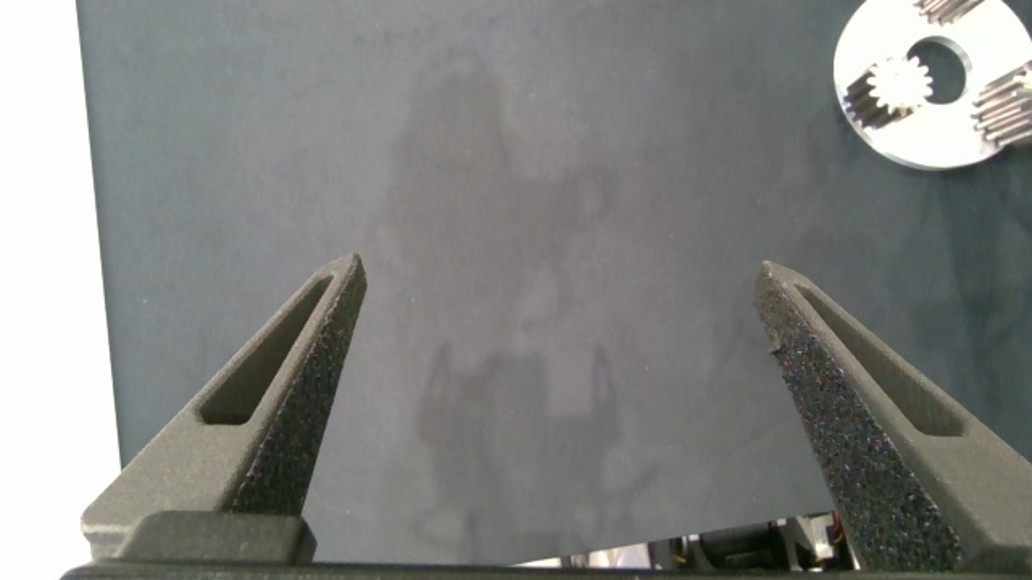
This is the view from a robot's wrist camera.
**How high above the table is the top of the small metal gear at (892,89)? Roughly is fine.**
Its top is 3 cm up.

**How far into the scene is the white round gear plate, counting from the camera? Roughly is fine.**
The camera is 37 cm from the white round gear plate.

